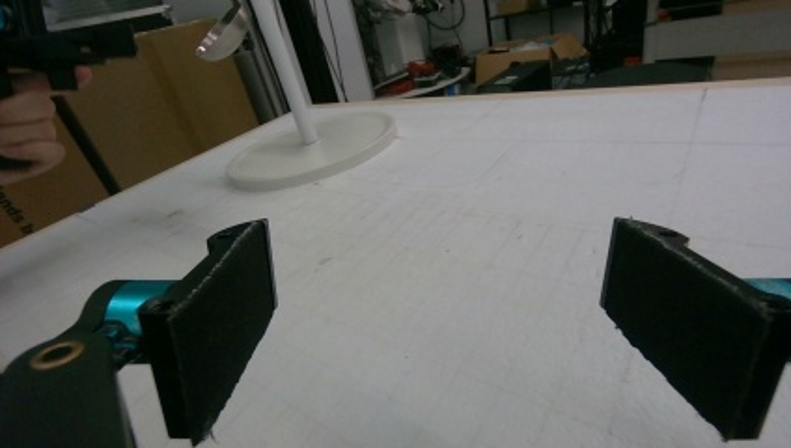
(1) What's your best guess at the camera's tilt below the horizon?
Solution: 29°
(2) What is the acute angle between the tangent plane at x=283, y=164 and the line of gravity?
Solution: 89°
